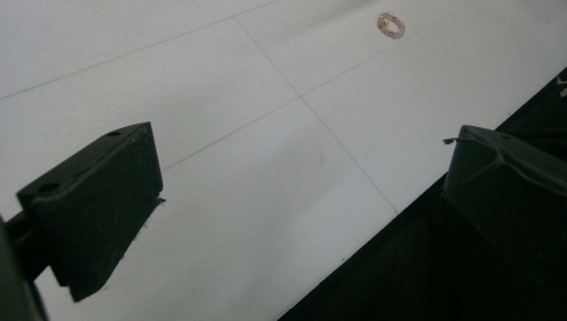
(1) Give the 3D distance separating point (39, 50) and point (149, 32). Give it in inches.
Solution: Taking depth into account, point (39, 50) and point (149, 32) are 2.8 inches apart.
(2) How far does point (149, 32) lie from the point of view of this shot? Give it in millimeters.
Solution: Point (149, 32) is at a depth of 217 millimeters.
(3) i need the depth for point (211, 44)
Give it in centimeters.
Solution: From the viewpoint of this photo, point (211, 44) is 22.3 centimeters away.
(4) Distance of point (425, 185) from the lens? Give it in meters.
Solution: In this image, the depth of point (425, 185) is roughly 0.205 meters.
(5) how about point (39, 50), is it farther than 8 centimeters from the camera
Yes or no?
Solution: yes
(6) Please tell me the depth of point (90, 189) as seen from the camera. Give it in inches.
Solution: The z-distance from the camera to point (90, 189) is 2.4 inches.
